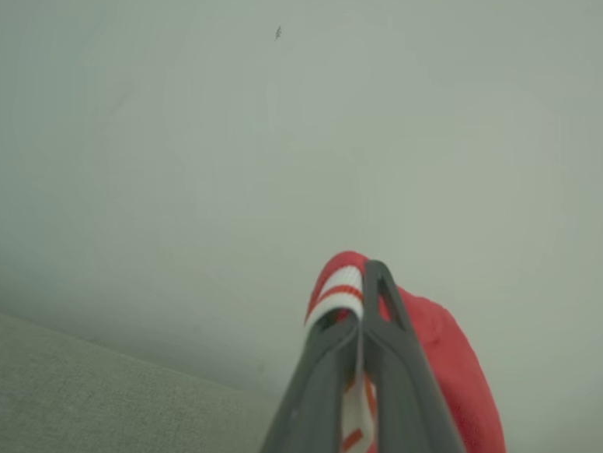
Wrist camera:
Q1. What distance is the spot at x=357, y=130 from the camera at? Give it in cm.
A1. The camera sees the spot at x=357, y=130 at a depth of 36.5 centimeters.

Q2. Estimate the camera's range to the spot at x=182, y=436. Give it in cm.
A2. Along the camera's viewing axis, the spot at x=182, y=436 is 26.3 centimeters out.

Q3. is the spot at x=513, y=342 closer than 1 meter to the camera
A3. yes

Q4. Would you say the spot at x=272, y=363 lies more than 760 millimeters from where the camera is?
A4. no

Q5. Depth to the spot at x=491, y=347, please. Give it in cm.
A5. The estimated depth of the spot at x=491, y=347 from the camera is 46.2 centimeters.

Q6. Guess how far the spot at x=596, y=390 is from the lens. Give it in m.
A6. From where the picture was taken, the spot at x=596, y=390 is about 0.498 meters away.

